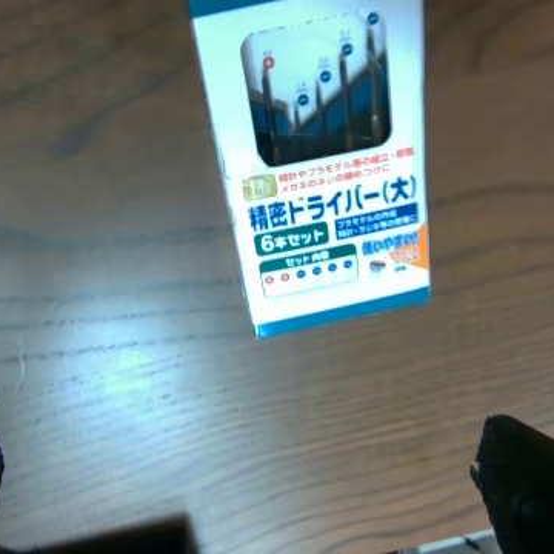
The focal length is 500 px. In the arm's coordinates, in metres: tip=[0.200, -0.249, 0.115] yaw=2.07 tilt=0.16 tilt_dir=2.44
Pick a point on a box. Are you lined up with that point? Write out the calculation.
Box: at (311, 62)
Spot straight below the gripper: (191, 249)
Offset right in the picture ≈ 0.045 m
Offset up in the picture ≈ 0.074 m
Picture right, in the arm's axes = (cos(yaw), sin(yaw)) = (cos(2.07), sin(2.07)) = (-0.479, 0.878)
Picture up, in the arm's axes = (-sin(yaw), cos(yaw)) = (-0.878, -0.479)
Move = offset right × picture right + offset up × picture up = 0.045 × (-0.479, 0.878) + 0.074 × (-0.878, -0.479) = (-0.087, 0.004) m
Goal = tip + move = (0.200, -0.249) + (-0.087, 0.004) = (0.113, -0.245) m
Length of the move = √((-0.087)² + 0.004²) = 0.087 m
Lined up (within 0.02 m)? 0.087 ≥ 0.02, so no
